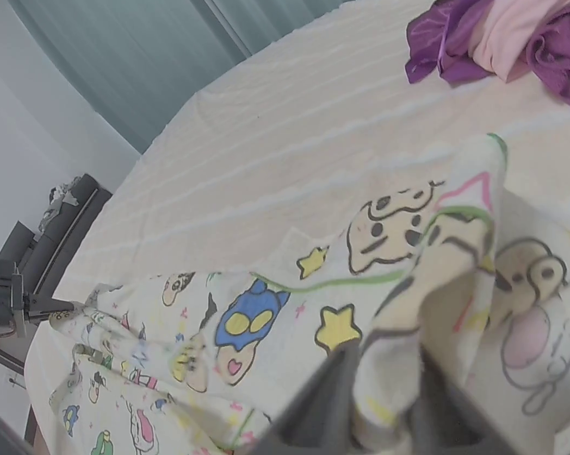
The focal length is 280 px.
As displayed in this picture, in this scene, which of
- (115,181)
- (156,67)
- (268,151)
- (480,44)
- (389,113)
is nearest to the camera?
(480,44)

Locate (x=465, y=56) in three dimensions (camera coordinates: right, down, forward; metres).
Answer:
(0.153, -0.153, 0.186)

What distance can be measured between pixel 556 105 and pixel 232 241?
0.981 ft

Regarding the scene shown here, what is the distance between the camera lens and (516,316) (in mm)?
93

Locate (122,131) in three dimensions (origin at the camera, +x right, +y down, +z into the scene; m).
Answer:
(-1.482, -0.794, 2.373)

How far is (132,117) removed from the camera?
2196 millimetres

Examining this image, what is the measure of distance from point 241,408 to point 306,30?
104.2 cm

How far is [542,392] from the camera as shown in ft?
0.239

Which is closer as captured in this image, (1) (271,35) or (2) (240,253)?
(2) (240,253)

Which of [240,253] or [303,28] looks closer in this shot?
[240,253]

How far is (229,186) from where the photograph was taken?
369mm

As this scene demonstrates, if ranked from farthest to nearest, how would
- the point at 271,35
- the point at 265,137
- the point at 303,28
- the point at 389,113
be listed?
1. the point at 271,35
2. the point at 303,28
3. the point at 265,137
4. the point at 389,113

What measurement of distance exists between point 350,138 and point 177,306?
227 millimetres

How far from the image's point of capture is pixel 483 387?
0.091 metres

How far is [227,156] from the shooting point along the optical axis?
0.448 meters

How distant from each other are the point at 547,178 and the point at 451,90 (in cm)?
13.8

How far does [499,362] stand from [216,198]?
34.4 cm

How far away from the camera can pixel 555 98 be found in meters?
0.128

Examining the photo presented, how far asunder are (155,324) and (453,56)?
1.228ft

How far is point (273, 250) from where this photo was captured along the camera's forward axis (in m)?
0.235

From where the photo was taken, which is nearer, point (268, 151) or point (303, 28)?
point (268, 151)

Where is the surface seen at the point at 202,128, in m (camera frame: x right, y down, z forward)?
(-0.223, -0.247, 0.720)

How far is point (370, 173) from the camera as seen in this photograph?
211mm
